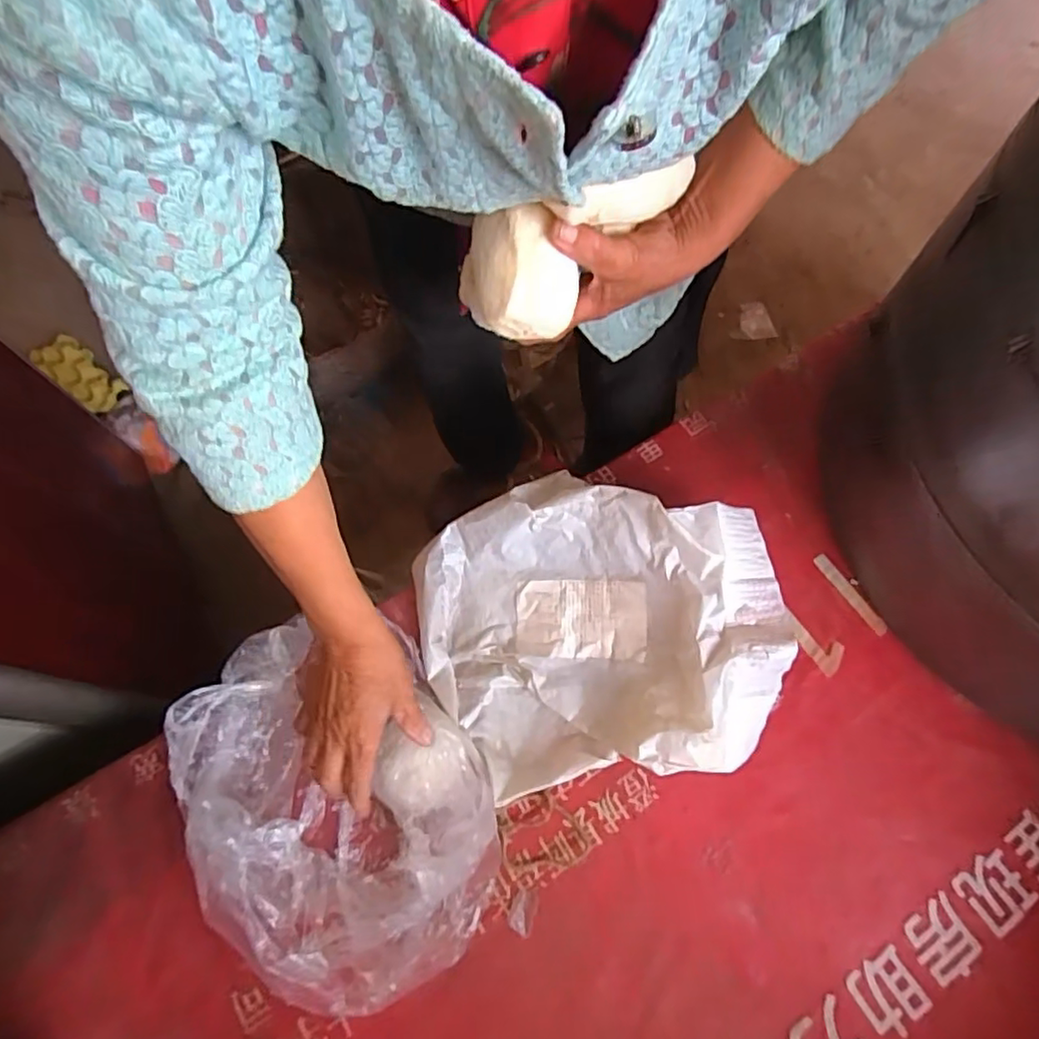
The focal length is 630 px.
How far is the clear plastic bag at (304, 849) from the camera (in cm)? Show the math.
Endpoints: (193, 690), (448, 968)
True size ≈ 31.3 cm
Size in the image = √((448 − 193)² + (968 − 690)²) = 377 px
Distance from the camera = focal length × true size ÷ size in the image = 630 × 31.3 ÷ 377 = 52.3 cm
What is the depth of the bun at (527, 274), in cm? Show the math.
Endpoints: (523, 206), (523, 343)
True size ≈ 8.9 cm
Size in the image = 343 − 206 = 137 px
Distance from the camera = focal length × true size ÷ size in the image = 630 × 8.9 ÷ 137 = 40.9 cm
